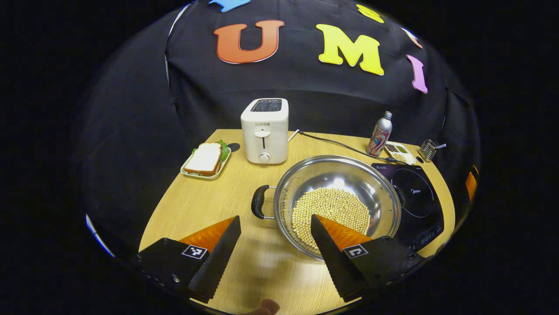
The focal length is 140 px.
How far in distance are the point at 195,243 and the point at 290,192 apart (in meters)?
0.219

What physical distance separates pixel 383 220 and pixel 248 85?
0.692 metres

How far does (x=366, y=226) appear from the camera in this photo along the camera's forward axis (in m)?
0.219

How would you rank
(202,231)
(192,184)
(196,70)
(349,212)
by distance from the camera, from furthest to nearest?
(196,70) → (192,184) → (349,212) → (202,231)

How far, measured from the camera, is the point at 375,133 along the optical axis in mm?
386

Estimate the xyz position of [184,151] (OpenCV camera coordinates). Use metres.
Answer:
(-0.481, -0.054, 0.591)

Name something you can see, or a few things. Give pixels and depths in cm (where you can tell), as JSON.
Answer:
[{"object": "tray", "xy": [218, 173], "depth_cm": 34.3}, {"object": "steel pot", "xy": [338, 177], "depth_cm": 30.9}, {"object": "metal bottle", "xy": [380, 133], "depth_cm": 36.6}, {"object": "snack dish", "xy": [399, 151]}, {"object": "black induction cooktop", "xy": [416, 197]}, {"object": "white toaster", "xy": [264, 129], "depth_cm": 31.9}]

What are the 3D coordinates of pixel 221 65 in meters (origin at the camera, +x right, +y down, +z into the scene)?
(-0.248, -0.470, 0.432)

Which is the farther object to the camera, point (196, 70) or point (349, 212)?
point (196, 70)

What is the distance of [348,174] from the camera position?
30.1 cm

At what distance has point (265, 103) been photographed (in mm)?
406

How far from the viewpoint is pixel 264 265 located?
0.584 ft

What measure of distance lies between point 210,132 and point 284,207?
0.593m

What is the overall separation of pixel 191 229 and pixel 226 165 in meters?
0.227

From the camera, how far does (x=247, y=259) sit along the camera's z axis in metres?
0.185

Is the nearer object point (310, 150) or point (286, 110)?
point (286, 110)

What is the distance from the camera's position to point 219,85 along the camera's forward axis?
1.630ft

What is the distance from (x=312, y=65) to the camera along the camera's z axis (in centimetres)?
44.7
